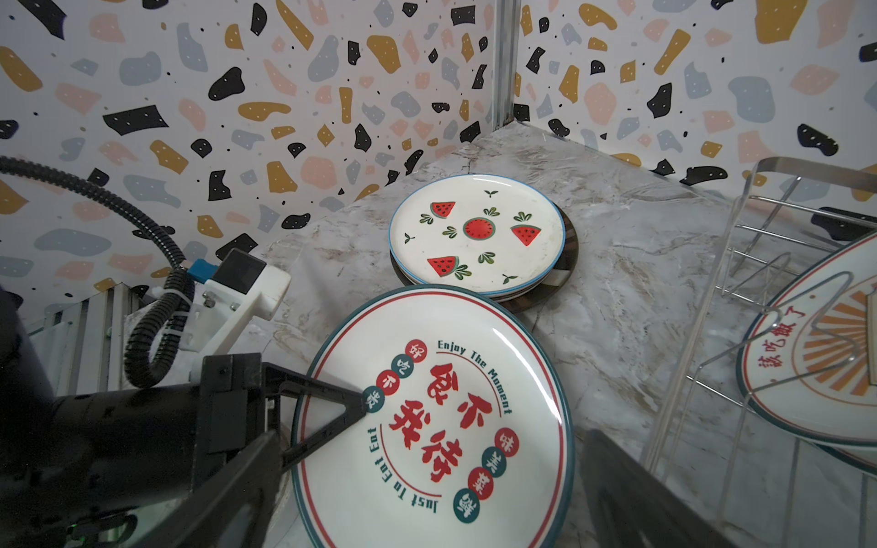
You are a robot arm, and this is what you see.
In the photo, the watermelon plate near x=476, y=232 is found to the right of the gripper.
